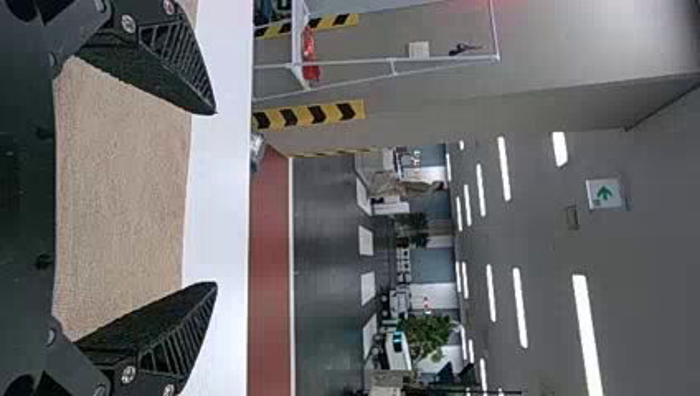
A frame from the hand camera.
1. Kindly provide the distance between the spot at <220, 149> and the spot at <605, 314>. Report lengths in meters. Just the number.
3.80
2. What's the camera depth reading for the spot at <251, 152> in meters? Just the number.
2.19
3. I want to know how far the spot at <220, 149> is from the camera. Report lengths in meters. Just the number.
0.51
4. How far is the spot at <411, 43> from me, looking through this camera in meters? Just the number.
2.24
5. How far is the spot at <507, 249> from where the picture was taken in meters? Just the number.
6.66
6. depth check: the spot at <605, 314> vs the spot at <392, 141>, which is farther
spot at <605, 314>
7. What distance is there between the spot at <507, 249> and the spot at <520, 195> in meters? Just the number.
1.50
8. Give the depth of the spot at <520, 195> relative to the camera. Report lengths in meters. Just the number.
5.59
